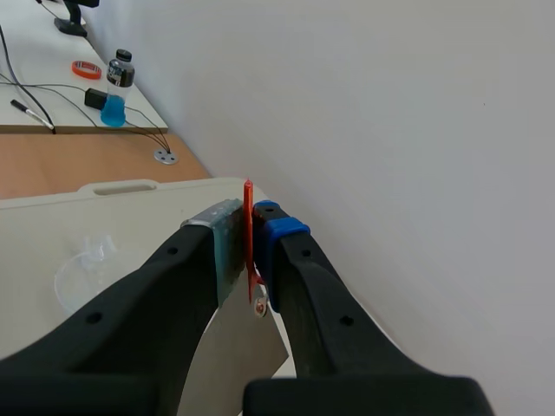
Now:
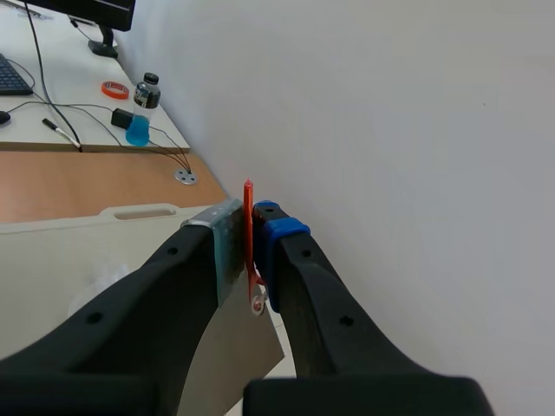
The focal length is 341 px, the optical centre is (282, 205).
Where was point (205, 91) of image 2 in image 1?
[180, 68]
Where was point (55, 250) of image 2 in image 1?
[34, 226]
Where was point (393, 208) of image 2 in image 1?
[371, 176]
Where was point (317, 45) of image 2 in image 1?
[292, 16]
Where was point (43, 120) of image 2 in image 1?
[12, 102]
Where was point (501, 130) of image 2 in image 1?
[471, 94]
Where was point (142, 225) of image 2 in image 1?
[123, 200]
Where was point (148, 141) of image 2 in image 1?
[125, 122]
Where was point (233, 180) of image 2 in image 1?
[216, 161]
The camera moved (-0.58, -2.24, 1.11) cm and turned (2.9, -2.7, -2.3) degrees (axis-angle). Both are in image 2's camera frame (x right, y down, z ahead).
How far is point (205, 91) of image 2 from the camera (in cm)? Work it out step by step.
Match in image 1: (180, 68)
Lens distortion: small
Without the rotation = (180, 68) rotated by (-2.9, 2.7, 2.3) degrees = (204, 86)
Disparity in y = 86 - 91 = -5 px, too small to triangulate
Depth ≈ 110.7 cm
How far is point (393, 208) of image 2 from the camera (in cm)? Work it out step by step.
Match in image 1: (371, 176)
Lens distortion: small
Without the rotation = (371, 176) rotated by (-2.9, 2.7, 2.3) degrees = (389, 197)
Disparity in y = 197 - 208 = -11 px
Pixels from centre = 197 - 205 = -8 px
Depth = (focal length * move down - pixels from centre * move ahead) / disparity = (341 * (-2.24) - (-8) * 1.11) / (-11) = (-763.84 - (-8.88)) / (-11) = -754.96 / (-11) = 68.6 cm
